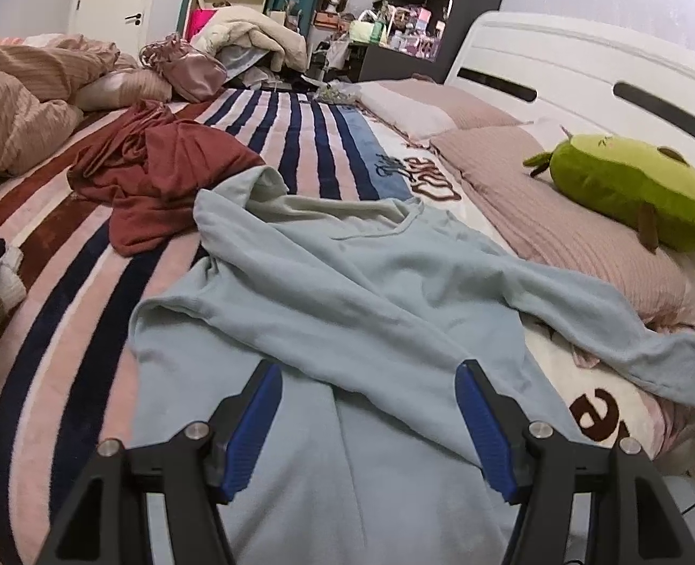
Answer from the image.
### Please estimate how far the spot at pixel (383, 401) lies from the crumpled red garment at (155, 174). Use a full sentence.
The distance separating the spot at pixel (383, 401) and the crumpled red garment at (155, 174) is roughly 32.2 centimeters.

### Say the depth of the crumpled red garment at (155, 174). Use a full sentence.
From the viewpoint of this photo, the crumpled red garment at (155, 174) is 30.5 centimeters away.

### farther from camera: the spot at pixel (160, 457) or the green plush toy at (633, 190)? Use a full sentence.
From the camera's viewpoint, the farther of the spot at pixel (160, 457) and the green plush toy at (633, 190) is the green plush toy at (633, 190).

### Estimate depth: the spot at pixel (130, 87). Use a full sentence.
The estimated depth of the spot at pixel (130, 87) from the camera is 66.8 centimeters.

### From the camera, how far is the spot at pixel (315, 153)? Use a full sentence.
The distance from the camera to the spot at pixel (315, 153) is 61.9 centimeters.

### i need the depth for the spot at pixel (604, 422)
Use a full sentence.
Measured from the camera, the spot at pixel (604, 422) is 22.5 centimeters away.

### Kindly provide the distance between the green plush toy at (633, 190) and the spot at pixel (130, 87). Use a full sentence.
The 3D distance between the green plush toy at (633, 190) and the spot at pixel (130, 87) comes to 120.4 centimeters.

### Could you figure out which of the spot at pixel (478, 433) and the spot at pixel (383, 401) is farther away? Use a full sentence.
Of the spot at pixel (478, 433) and the spot at pixel (383, 401), the more remote from the camera is the spot at pixel (383, 401).

